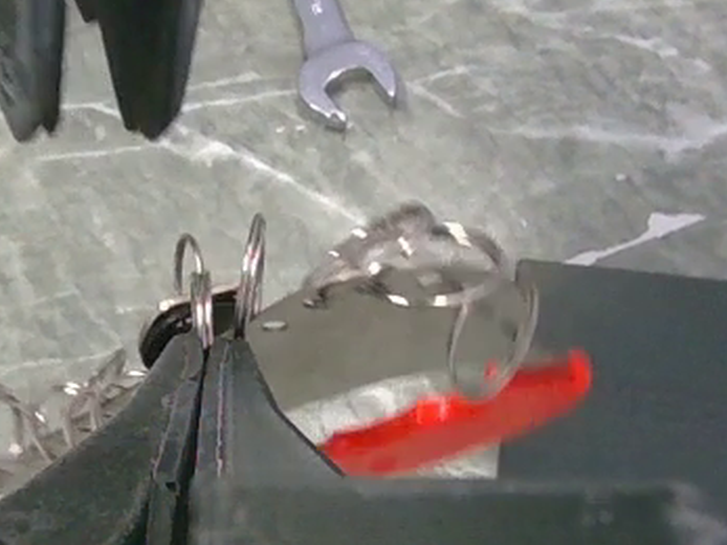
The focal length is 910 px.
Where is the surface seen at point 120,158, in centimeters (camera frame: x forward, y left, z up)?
(40.1, 11.1, 5.2)

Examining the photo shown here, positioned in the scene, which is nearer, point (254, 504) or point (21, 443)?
point (254, 504)

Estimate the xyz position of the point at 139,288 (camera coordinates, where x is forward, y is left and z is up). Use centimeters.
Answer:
(36.6, 9.3, -0.6)

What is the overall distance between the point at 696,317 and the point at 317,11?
0.726ft

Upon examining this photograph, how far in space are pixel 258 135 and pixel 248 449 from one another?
0.321 meters

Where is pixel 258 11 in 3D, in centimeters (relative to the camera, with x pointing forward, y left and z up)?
(44.0, 5.2, 12.8)

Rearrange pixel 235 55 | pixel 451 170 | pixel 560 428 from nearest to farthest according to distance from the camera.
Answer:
pixel 560 428, pixel 451 170, pixel 235 55

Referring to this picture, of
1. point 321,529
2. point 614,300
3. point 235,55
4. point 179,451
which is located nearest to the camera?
point 321,529

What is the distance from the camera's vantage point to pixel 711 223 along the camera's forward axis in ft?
1.209

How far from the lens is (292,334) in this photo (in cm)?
15.5

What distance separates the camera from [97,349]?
0.354 meters

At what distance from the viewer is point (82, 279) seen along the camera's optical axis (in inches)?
14.57

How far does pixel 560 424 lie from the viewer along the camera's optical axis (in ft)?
1.004

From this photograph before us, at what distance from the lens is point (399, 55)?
0.421m

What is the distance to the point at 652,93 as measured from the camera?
15.80 inches

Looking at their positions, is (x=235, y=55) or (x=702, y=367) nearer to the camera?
(x=702, y=367)

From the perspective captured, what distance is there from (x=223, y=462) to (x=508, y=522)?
0.194ft

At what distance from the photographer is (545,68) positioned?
0.412 metres

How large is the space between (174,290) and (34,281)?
0.062 meters

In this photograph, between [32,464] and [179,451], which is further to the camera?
[32,464]

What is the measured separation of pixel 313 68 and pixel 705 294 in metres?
0.190

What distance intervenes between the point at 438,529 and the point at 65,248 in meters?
0.369

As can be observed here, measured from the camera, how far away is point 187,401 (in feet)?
0.361
